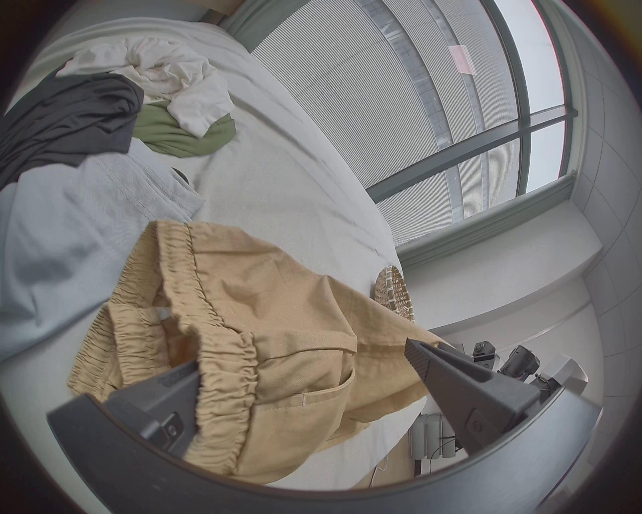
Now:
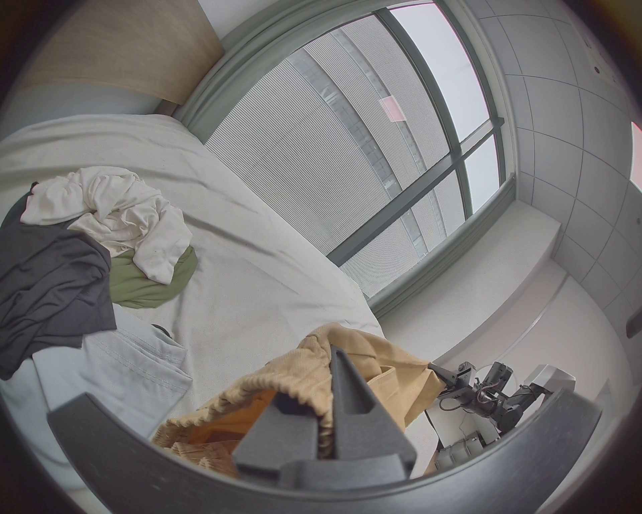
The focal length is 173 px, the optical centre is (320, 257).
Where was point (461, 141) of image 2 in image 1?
[532, 112]
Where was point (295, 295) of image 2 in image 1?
[331, 204]
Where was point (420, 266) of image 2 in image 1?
[456, 228]
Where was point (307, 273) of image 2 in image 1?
[344, 192]
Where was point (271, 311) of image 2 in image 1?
[305, 205]
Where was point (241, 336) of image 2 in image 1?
[270, 214]
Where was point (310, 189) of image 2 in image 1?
[360, 114]
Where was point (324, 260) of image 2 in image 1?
[361, 192]
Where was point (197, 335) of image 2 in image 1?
[221, 193]
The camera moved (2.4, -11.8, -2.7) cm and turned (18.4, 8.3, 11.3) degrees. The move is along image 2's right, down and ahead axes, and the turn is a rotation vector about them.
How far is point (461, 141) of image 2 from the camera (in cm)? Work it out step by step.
Same point in image 1: (532, 112)
Lens distortion: too large to triangulate
Depth by eye ≈ 120.1 cm
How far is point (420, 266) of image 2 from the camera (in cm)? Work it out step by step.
Same point in image 1: (456, 228)
Lens distortion: too large to triangulate
Depth by eye ≈ 172.1 cm
